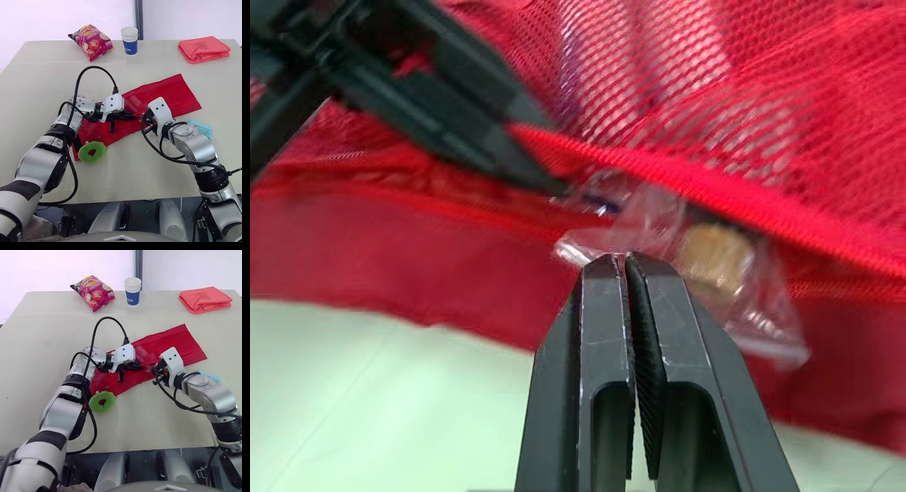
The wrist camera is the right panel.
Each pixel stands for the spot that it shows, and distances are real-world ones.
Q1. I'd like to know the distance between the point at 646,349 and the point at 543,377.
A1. 0.7 in.

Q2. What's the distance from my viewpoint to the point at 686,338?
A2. 2.6 in.

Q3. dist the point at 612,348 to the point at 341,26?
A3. 4.5 in.

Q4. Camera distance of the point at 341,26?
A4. 4.3 in.

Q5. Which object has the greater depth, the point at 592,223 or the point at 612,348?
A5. The point at 592,223.

